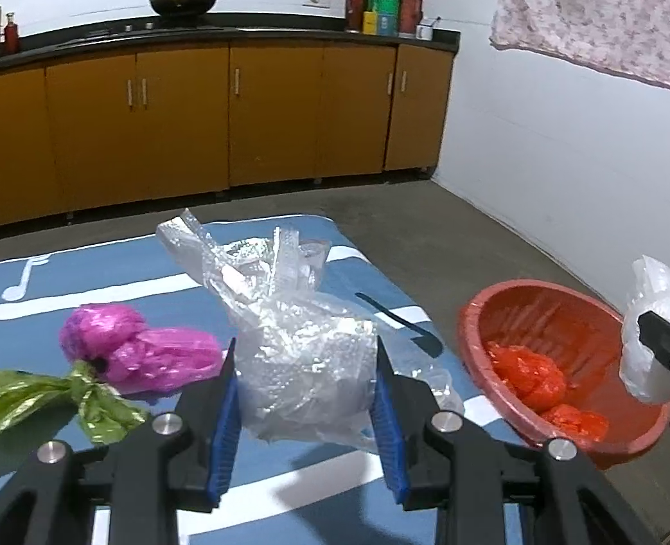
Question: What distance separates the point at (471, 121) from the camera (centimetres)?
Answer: 180.8

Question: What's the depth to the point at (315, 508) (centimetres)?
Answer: 22.5

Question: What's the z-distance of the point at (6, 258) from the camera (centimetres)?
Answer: 116.3

